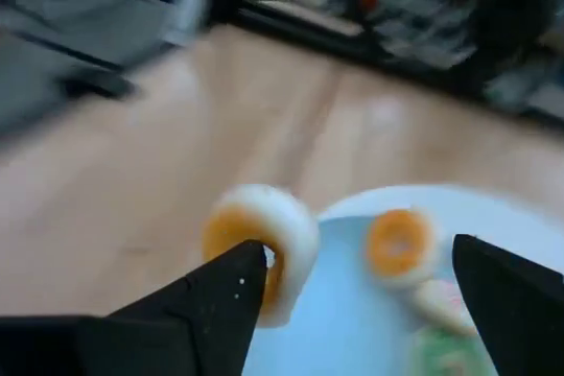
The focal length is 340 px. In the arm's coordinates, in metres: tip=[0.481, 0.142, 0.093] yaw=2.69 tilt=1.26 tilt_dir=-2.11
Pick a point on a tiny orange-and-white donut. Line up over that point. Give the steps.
Tiny orange-and-white donut: at (296, 235)
Where the gripper would land: (305, 361)
Gap right in the image ≈ -0.021 m
Gap up in the image ≈ 0.002 m
Image right, in the arm's axes = (cos(yaw), sin(yaw)) = (cos(2.69), sin(2.69)) = (-0.900, 0.436)
Image up, in the arm's axes = (-sin(yaw), cos(yaw)) = (-0.436, -0.900)
Move = gap right × image right + gap up × image up = -0.021 × (-0.900, 0.436) + 0.002 × (-0.436, -0.900) = (0.018, -0.011) m
Goal = tip + move = (0.481, 0.142) + (0.018, -0.011) = (0.499, 0.131) m
Distance to move = √(0.018² + (-0.011)²) = 0.021 m
Already lined up (within 0.02 m)? 0.021 ≥ 0.02, so no
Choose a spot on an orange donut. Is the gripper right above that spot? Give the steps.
Orange donut: at (399, 242)
Where the gripper would land: (305, 361)
Gap right in the image ≈ 0.049 m
Gap up in the image ≈ 0.065 m
Image right, in the arm's axes = (cos(yaw), sin(yaw)) = (cos(2.69), sin(2.69)) = (-0.900, 0.436)
Image up, in the arm's axes = (-sin(yaw), cos(yaw)) = (-0.436, -0.900)
Move = gap right × image right + gap up × image up = 0.049 × (-0.900, 0.436) + 0.065 × (-0.436, -0.900) = (-0.072, -0.037) m
Goal = tip + move = (0.481, 0.142) + (-0.072, -0.037) = (0.409, 0.105) m
Distance to move = √((-0.072)² + (-0.037)²) = 0.081 m
Lined up (within 0.02 m)? 0.081 ≥ 0.02, so no
